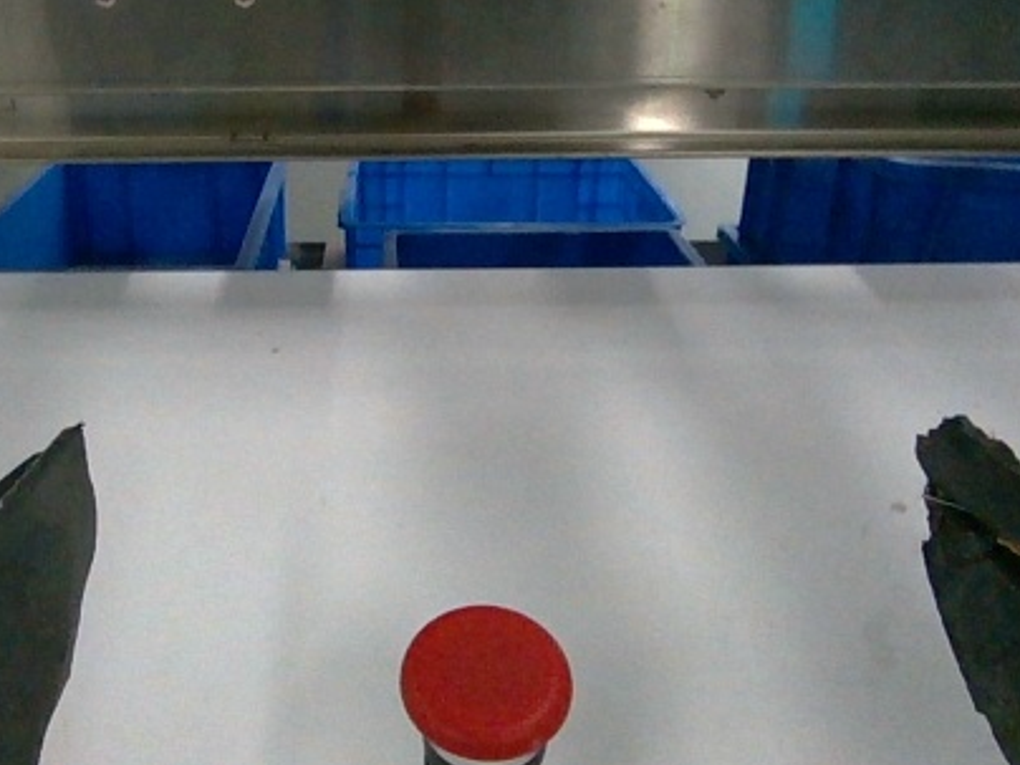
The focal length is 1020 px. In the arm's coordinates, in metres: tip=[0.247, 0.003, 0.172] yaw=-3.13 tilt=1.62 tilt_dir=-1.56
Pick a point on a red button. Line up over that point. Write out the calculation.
Red button: pixel (486, 682)
Where the gripper would land: below the image
Offset right in the image ≈ 0.008 m
Offset up in the image ≈ 0.080 m
Image right, in the arm's axes = (cos(yaw), sin(yaw)) = (cos(-3.13), sin(-3.13)) = (-1.000, -0.012)
Image up, in the arm's axes = (-sin(yaw), cos(yaw)) = (0.012, -1.000)
Move = offset right * image right + offset up * image up = 0.008 * (-1.000, -0.012) + 0.080 * (0.012, -1.000) = (-0.007, -0.080) m
New position = tip + move = (0.247, 0.003) + (-0.007, -0.080) = (0.240, -0.077) m
Distance to move = sqrt((-0.007)^2 + (-0.080)^2) = 0.080 m
Lined up already (within 0.02 m)? 0.080 >= 0.02, so no
